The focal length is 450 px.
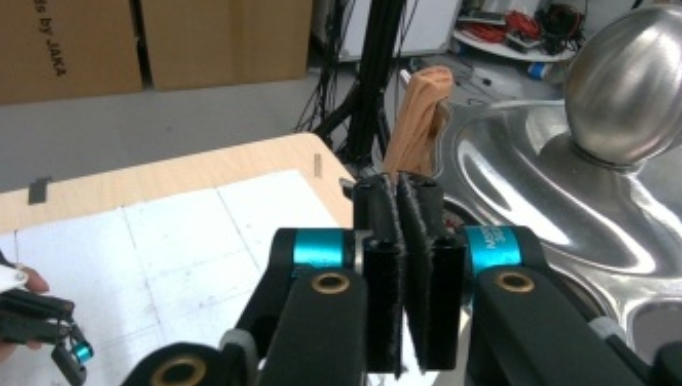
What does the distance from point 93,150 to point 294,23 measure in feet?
3.454

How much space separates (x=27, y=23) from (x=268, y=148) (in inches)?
57.27

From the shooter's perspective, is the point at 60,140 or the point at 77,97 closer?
the point at 60,140

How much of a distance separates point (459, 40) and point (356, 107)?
1526mm

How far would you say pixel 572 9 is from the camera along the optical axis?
283.9cm

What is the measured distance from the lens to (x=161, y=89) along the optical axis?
79.62 inches

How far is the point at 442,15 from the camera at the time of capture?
2466 mm

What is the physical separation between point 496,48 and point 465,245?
282.8 cm

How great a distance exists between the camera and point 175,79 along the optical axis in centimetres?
202.4

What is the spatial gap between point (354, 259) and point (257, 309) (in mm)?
21

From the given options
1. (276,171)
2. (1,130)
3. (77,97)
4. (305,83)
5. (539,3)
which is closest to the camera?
(276,171)

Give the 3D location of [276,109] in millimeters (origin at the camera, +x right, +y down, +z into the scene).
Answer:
(-296, -381, 2053)

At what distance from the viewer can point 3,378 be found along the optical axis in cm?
42.8

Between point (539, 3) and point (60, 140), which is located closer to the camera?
point (60, 140)

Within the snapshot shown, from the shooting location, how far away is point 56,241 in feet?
1.828

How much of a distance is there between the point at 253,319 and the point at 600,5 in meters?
3.525

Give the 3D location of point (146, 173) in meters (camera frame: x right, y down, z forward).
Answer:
(-0.301, -0.030, 0.695)

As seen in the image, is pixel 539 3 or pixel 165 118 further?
pixel 539 3

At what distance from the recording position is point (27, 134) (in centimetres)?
168.5

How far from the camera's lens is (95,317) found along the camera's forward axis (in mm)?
488

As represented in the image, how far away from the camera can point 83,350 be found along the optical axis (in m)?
0.397

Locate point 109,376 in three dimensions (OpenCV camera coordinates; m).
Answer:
(-0.229, 0.183, 0.443)

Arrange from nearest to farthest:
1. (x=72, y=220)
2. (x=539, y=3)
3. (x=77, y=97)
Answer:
(x=72, y=220) → (x=77, y=97) → (x=539, y=3)
